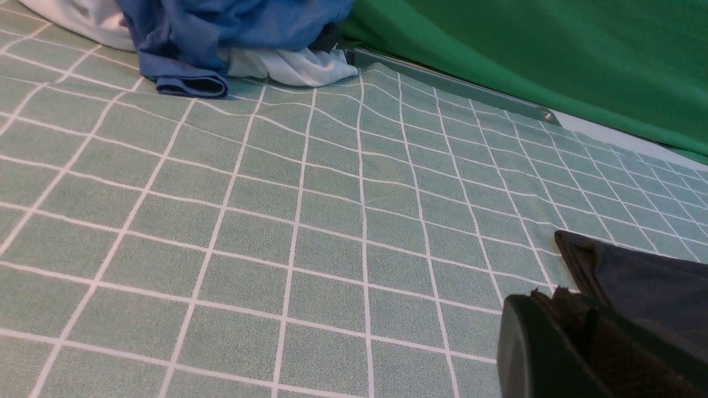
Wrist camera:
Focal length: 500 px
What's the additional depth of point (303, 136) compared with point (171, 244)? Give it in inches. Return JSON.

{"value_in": 5.4}

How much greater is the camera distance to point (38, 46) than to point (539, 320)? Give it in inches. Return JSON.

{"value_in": 12.2}

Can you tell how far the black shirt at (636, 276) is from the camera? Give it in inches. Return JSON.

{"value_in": 16.0}

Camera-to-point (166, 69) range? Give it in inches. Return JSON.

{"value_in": 16.3}

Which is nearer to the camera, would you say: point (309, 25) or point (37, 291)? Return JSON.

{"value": "point (37, 291)"}

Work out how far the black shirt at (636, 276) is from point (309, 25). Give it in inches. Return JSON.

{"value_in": 14.3}

